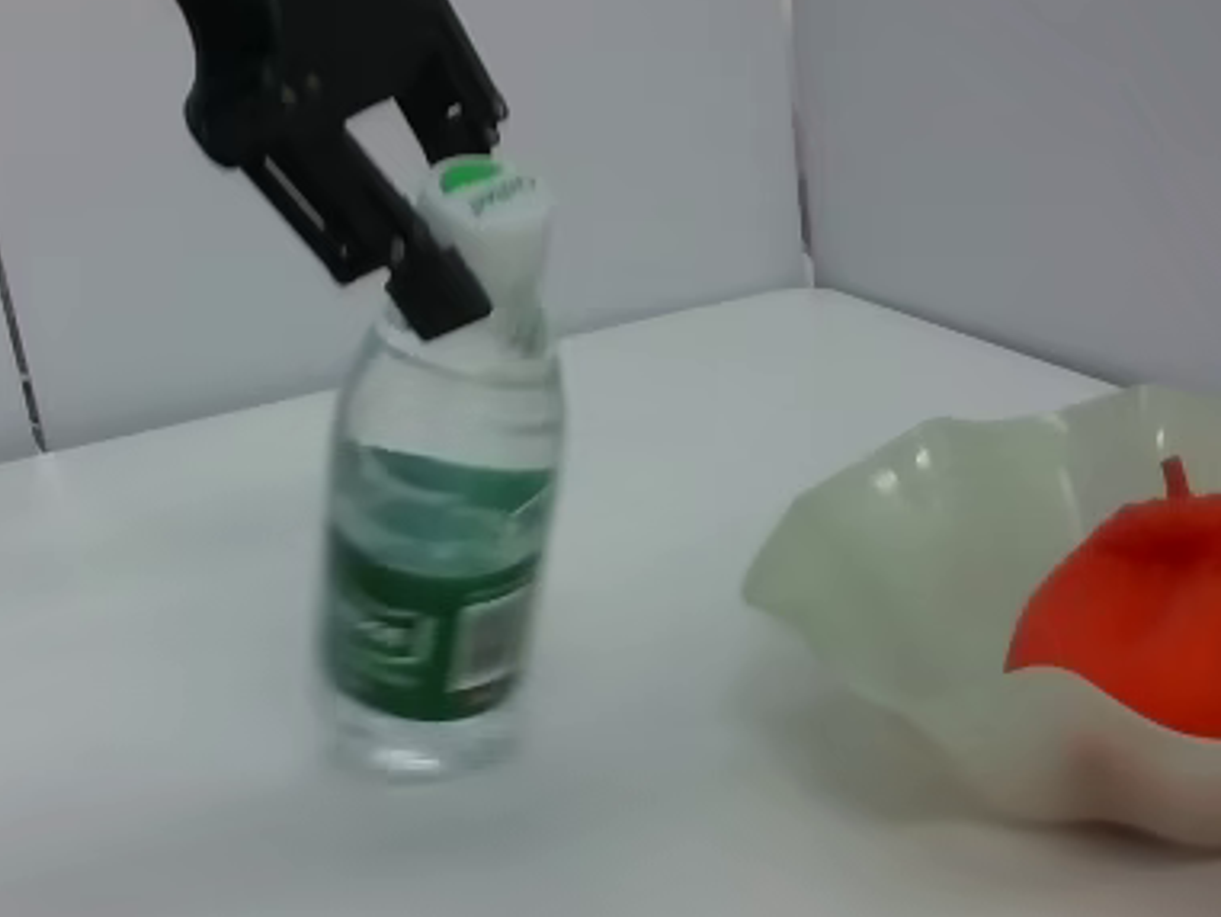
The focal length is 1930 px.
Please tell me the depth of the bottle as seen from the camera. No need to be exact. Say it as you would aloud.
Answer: Fifty centimetres
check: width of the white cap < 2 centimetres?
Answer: Nope
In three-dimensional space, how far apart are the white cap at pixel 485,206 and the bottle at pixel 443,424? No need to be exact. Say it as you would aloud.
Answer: Six centimetres
